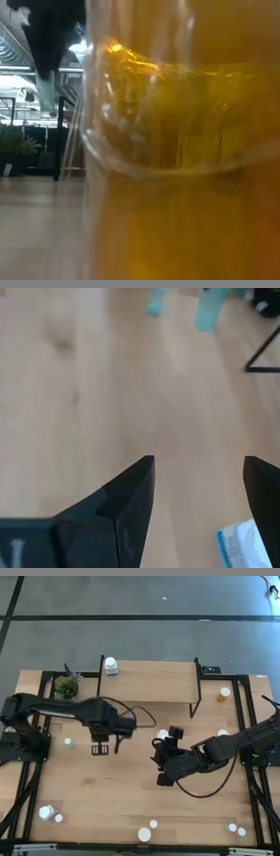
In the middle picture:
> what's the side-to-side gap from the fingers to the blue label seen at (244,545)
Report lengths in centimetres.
My estimate is 5.7 centimetres to the right.
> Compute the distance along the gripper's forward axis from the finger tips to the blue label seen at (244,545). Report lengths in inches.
I'd say 3.5 inches.
